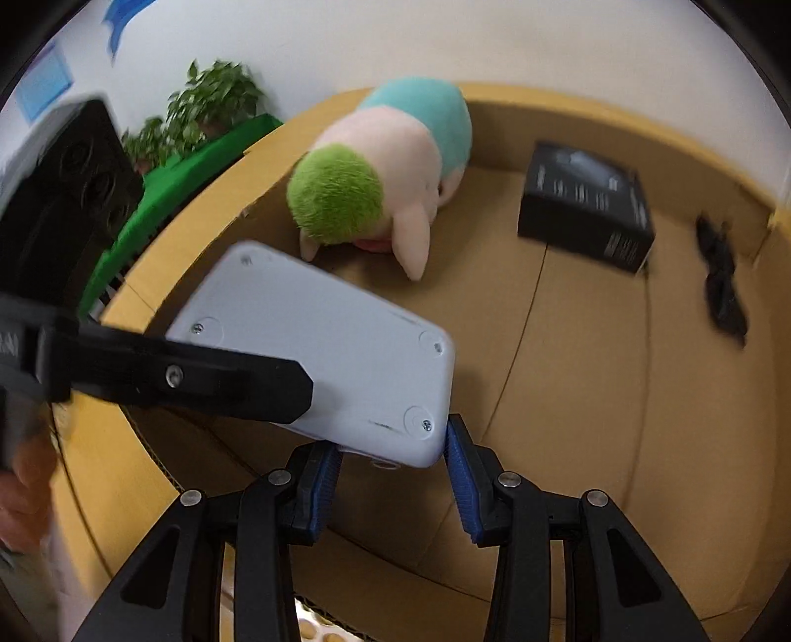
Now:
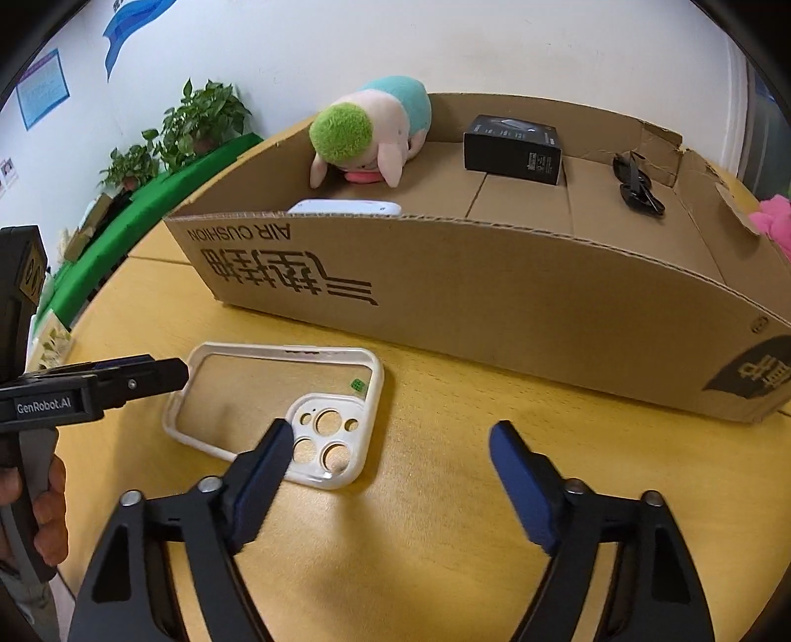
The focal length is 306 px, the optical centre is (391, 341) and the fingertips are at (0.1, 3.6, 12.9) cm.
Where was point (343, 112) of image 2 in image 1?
[333, 171]
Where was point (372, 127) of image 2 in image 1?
[382, 193]
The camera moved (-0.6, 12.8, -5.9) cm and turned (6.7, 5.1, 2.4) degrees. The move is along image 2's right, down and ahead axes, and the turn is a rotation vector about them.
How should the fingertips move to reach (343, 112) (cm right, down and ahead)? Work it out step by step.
Match in image 1: (333, 171)
Lens distortion: too large to triangulate
Estimated depth ≈ 20.9 cm
Right of the camera ≈ -4.2 cm
Down from the camera ≈ -20.1 cm
Offset = (right, down, depth) − fingertips = (-4.2, -20.1, 20.9) − (0.1, 3.6, 12.9) = (-4.3, -23.7, 8.0) cm
Between the fingers? no
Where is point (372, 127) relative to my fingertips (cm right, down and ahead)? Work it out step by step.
Match in image 1: (382, 193)
Lens distortion: too large to triangulate
Estimated depth ≈ 22.4 cm
Right of the camera ≈ -1.7 cm
Down from the camera ≈ -19.2 cm
Offset = (right, down, depth) − fingertips = (-1.7, -19.2, 22.4) − (0.1, 3.6, 12.9) = (-1.8, -22.8, 9.5) cm
Between the fingers? no
